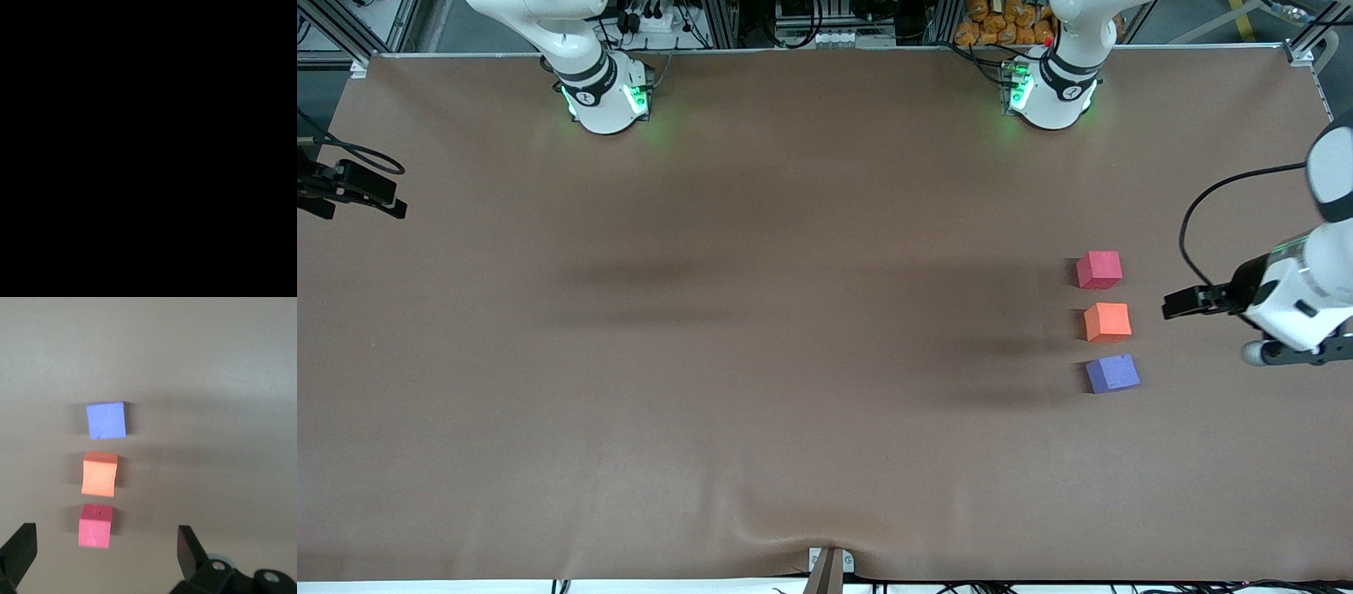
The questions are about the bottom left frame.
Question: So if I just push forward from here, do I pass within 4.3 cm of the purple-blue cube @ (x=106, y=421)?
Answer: Nope.

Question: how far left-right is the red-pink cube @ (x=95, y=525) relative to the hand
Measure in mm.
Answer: 42 mm left.

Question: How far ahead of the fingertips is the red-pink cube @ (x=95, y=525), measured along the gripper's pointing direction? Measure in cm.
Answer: 28.3 cm.

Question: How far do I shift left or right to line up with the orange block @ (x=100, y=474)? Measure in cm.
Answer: 3.0 cm left.

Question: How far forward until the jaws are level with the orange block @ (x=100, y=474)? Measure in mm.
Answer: 267 mm.

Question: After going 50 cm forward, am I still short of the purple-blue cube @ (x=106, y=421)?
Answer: Nope.

